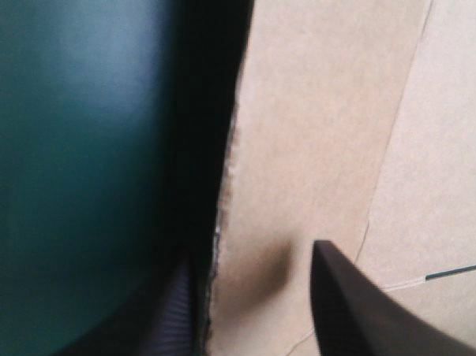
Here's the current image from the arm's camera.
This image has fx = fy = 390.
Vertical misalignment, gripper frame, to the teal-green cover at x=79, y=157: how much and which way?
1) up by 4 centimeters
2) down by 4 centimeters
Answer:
1) up by 4 centimeters
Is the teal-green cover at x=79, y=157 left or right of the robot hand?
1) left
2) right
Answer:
1) left
